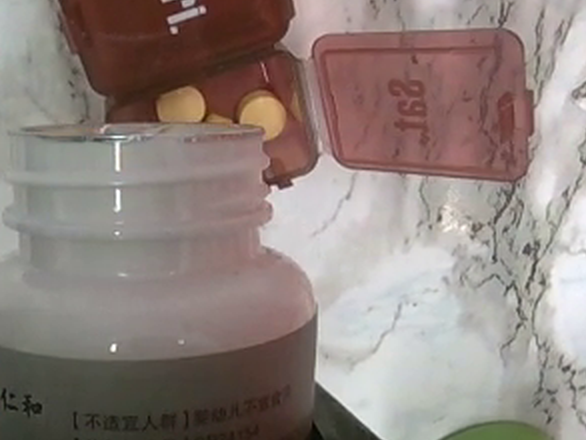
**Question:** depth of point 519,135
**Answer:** Approximately 13.9 cm.

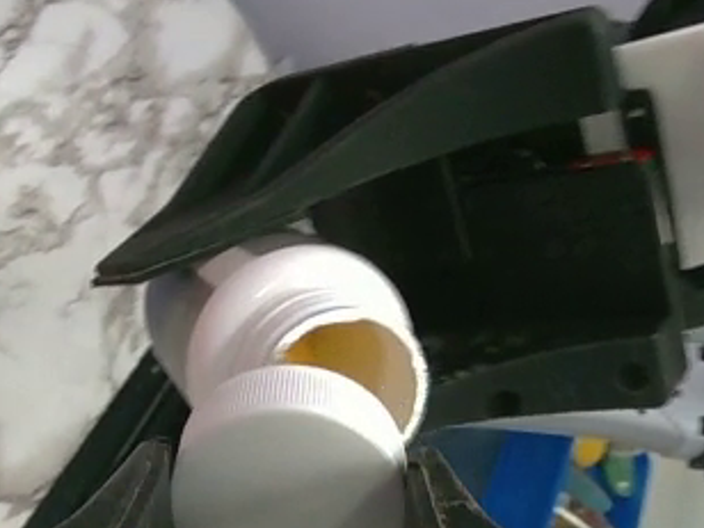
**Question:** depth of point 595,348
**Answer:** Approximately 21.9 cm.

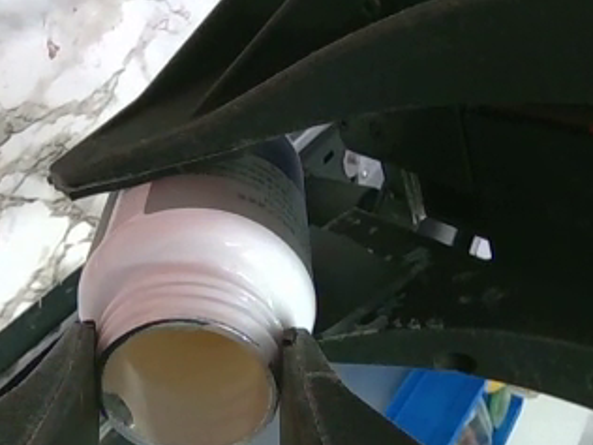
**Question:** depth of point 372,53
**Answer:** Approximately 13.6 cm.

